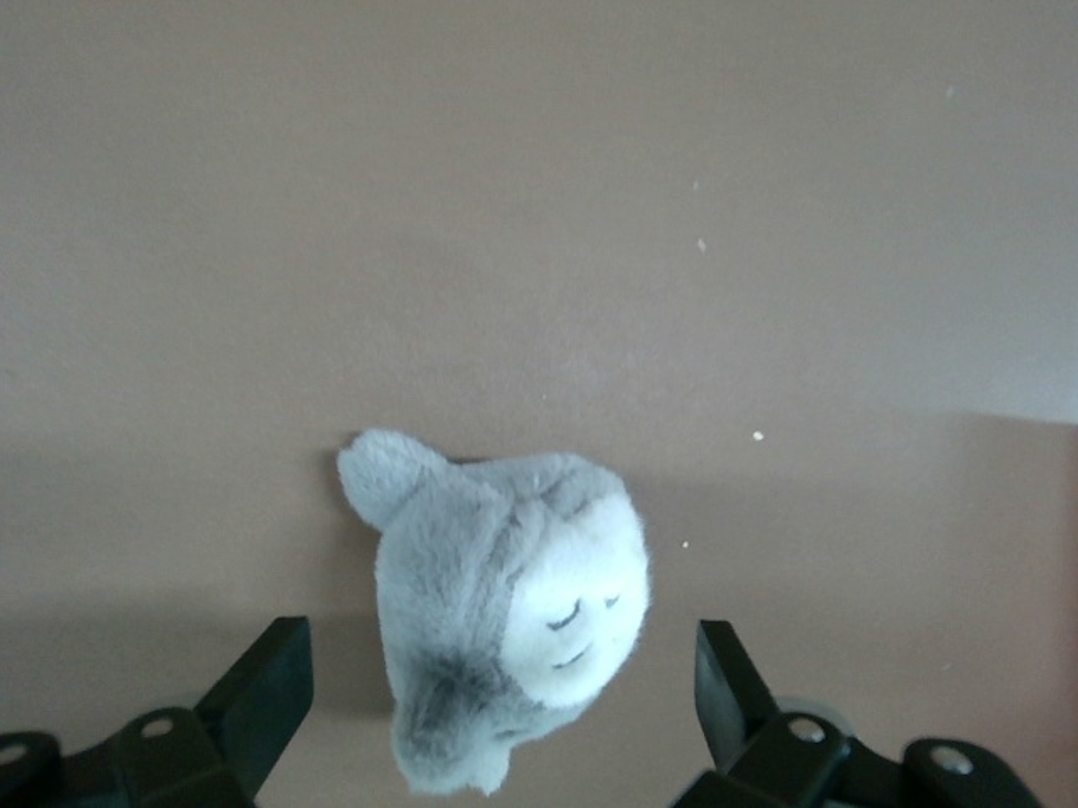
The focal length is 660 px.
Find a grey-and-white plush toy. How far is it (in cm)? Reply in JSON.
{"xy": [511, 568], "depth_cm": 16.2}
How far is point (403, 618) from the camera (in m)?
0.167
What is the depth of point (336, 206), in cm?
21.4
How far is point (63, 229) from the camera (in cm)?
18.6
